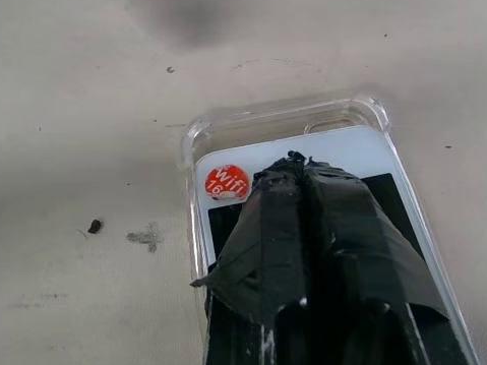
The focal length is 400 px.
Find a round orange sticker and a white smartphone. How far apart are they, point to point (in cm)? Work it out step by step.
Round orange sticker: at (227, 181), depth ≈ 10.3 cm
White smartphone: at (364, 159), depth ≈ 10.8 cm
Gap across the image ≈ 3.7 cm
Depth gap = 10.8 - 10.3 = 0.5 cm
Total distance = √(gap across the image² + depth gap²) = √(3.7² + 0.5²) = 3.7 cm
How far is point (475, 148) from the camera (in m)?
0.108
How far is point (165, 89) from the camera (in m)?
0.114
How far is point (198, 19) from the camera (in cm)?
12.2
